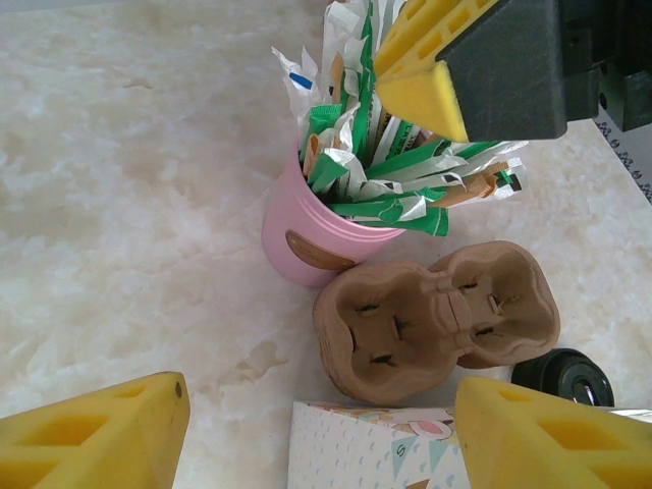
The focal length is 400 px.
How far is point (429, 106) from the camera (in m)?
0.146
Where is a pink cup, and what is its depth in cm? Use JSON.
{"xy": [311, 243], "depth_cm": 29.7}
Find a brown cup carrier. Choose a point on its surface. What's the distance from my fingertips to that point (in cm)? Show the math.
Where the fingertips would meet: pixel (322, 394), depth: about 9.4 cm
Brown cup carrier: pixel (397, 323), depth: about 35.7 cm
Forward = object depth - fingertip depth = 35.7 - 9.4 = 26.3 cm
Right of the fingertips: about 6.9 cm
Down from the fingertips: about 3.3 cm
Distance = sqrt(forward^2 + right^2 + down^2) = sqrt(26.3^2 + 6.9^2 + 3.3^2) = 27.4 cm
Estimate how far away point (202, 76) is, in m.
0.441
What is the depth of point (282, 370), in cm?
35.9
